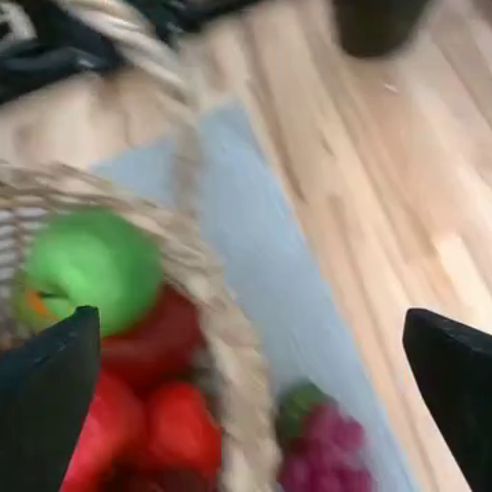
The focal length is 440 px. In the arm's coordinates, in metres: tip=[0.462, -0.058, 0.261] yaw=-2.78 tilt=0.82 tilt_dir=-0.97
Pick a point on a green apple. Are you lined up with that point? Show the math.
Green apple: pixel (92, 265)
Spot straight below the gripper: (315, 405)
Gap right in the image ≈ -0.111 m
Gap up in the image ≈ 0.066 m
Image right, in the arm's axes = (cos(yaw), sin(yaw)) = (cos(-2.78), sin(-2.78)) = (-0.935, -0.354)
Image up, in the arm's axes = (-sin(yaw), cos(yaw)) = (0.354, -0.935)
Move = gap right × image right + gap up × image up = -0.111 × (-0.935, -0.354) + 0.066 × (0.354, -0.935) = (0.127, -0.022) m
Target = tip + move = (0.462, -0.058) + (0.127, -0.022) = (0.589, -0.080) m
Distance to move = √(0.127² + (-0.022)²) = 0.129 m
Lined up (within 0.02 m)? 0.129 ≥ 0.02, so no
